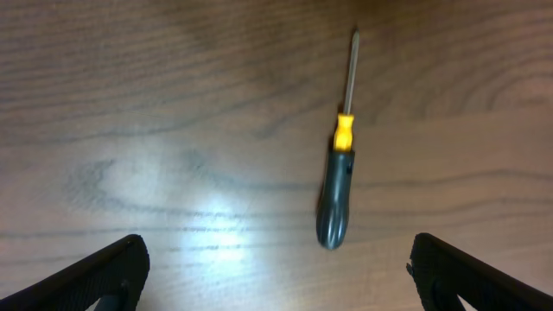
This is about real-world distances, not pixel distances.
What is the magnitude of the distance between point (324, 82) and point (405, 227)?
13.6 cm

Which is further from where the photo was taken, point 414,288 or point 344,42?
point 414,288

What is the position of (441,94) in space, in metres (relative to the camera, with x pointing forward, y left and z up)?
(0.192, -0.115, 0.041)

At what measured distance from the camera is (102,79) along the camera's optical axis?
17.0cm

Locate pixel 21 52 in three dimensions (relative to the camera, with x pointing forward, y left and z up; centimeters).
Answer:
(16.2, 14.7, 5.9)

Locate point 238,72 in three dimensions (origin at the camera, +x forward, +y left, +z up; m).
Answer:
(0.176, 0.023, 0.051)

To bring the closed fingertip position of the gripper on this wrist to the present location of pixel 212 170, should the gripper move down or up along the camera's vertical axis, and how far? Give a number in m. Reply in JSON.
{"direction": "up", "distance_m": 0.023}

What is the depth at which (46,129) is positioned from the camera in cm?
17.7

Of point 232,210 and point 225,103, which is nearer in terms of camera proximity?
point 225,103

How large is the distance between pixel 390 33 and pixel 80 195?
0.234m

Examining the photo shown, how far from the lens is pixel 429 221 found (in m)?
0.226

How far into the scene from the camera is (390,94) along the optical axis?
0.189 m

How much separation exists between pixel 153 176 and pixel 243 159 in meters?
0.063

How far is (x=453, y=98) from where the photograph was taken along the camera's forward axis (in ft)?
0.634

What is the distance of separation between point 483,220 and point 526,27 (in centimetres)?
14.7

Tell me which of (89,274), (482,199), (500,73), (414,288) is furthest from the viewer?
(414,288)

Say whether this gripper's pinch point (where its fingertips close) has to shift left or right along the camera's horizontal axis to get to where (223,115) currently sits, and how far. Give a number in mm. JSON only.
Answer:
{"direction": "left", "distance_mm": 33}

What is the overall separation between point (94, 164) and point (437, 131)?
240 mm

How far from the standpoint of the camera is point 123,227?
8.06 inches

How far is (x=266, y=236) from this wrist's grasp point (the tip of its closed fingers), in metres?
0.126

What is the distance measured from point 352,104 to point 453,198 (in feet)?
0.383

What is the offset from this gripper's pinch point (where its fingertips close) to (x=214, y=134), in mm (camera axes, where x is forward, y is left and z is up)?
(93, 39, 48)

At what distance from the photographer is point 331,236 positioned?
0.647ft

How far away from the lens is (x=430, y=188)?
216mm

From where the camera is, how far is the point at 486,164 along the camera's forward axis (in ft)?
0.699

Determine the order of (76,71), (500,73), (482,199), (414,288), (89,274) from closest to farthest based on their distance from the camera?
1. (89,274)
2. (76,71)
3. (500,73)
4. (482,199)
5. (414,288)
